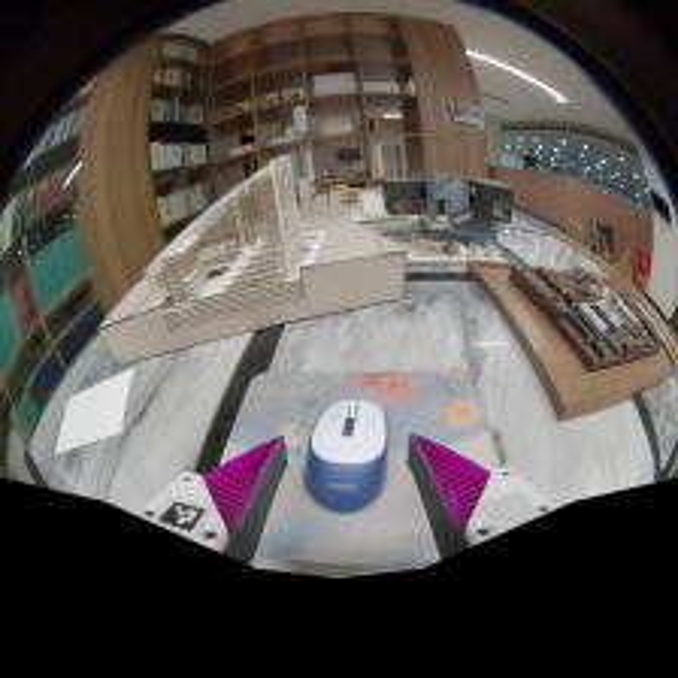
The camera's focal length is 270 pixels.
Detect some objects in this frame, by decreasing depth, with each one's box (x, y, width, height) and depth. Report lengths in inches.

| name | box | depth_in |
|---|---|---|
| architectural building model | [412, 233, 87, 27] | 24.2 |
| black computer monitor | [384, 179, 43, 36] | 23.9 |
| architectural building model | [145, 154, 161, 176] | 16.1 |
| floral mouse pad | [221, 369, 278, 206] | 10.0 |
| blue and white computer mouse | [306, 400, 81, 112] | 7.5 |

